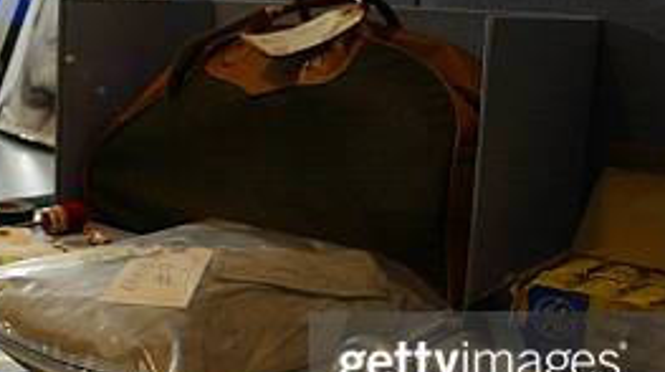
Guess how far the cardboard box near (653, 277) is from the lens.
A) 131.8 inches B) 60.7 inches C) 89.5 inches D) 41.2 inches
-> D)
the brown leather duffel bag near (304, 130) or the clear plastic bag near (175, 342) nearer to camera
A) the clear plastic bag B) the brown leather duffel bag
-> A)
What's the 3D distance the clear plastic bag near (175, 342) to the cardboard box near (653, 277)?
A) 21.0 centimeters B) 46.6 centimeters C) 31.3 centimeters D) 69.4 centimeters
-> B)
